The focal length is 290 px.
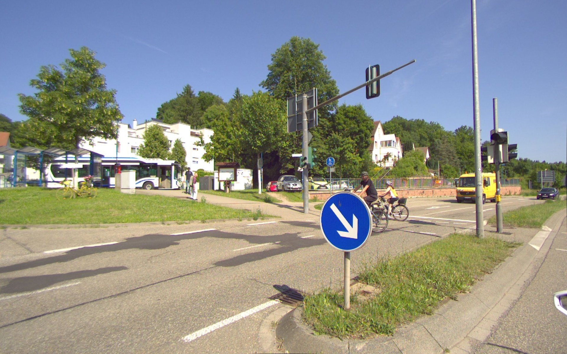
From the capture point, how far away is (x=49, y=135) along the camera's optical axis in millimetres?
16796

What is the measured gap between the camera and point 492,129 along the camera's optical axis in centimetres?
979

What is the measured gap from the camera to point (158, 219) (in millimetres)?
10966

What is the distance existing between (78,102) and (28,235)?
1073 cm

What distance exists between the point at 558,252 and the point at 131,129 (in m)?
62.3

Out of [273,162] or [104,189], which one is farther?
[273,162]

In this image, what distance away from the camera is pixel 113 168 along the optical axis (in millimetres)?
21538

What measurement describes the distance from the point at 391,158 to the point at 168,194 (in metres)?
36.5

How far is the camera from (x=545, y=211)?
562 inches

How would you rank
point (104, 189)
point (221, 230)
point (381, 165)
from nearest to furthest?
point (221, 230) < point (104, 189) < point (381, 165)

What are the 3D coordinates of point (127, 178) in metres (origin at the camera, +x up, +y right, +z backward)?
(0.06, -10.07, -18.46)

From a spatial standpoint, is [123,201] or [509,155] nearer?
[509,155]

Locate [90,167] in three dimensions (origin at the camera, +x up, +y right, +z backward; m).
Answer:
(0.76, -13.39, -19.95)

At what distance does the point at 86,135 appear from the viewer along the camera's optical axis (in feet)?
57.9

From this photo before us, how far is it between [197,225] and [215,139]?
17.5m

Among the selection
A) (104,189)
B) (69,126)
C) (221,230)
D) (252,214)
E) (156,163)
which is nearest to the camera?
(221,230)

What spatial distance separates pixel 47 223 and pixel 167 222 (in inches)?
152

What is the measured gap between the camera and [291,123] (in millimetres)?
16471

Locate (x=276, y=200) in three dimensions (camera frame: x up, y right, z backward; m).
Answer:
(-1.43, -0.66, -20.69)

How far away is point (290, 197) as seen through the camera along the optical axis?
2298cm

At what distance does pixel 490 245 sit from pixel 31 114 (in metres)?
21.9

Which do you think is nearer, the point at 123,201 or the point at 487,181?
the point at 123,201

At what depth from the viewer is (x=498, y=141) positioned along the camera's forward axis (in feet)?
31.2
